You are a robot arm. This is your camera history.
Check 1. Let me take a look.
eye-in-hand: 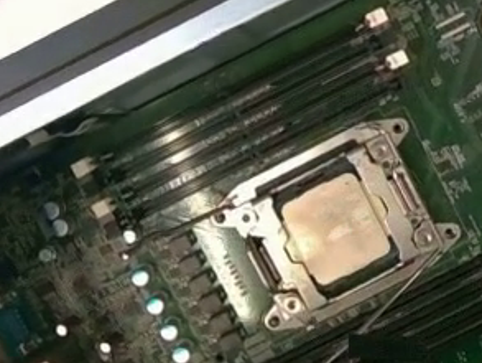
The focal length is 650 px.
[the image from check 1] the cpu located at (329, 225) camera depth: 30.6 cm
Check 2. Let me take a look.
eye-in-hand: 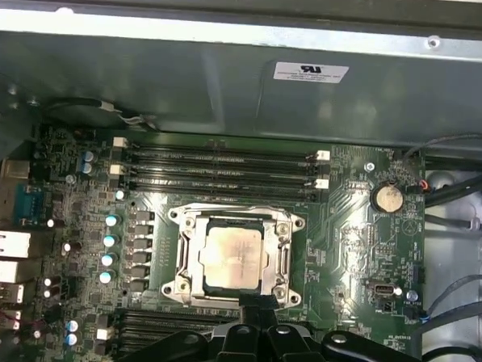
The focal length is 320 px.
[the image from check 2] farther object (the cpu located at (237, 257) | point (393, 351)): the cpu located at (237, 257)
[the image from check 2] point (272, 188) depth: 24.5 cm
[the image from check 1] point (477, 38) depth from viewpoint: 29.1 cm
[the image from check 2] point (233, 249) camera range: 23.4 cm
